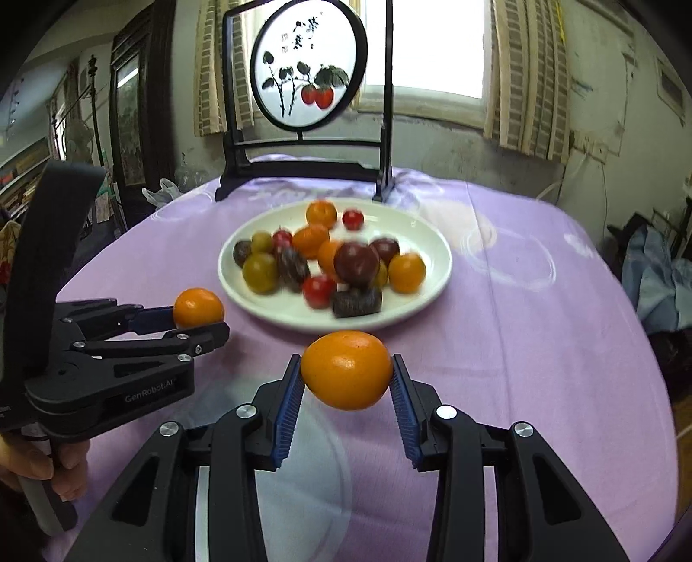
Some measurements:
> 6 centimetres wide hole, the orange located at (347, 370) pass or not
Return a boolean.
True
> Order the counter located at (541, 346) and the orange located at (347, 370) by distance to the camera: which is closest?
The orange.
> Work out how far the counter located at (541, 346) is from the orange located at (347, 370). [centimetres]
Around 21.7 centimetres.
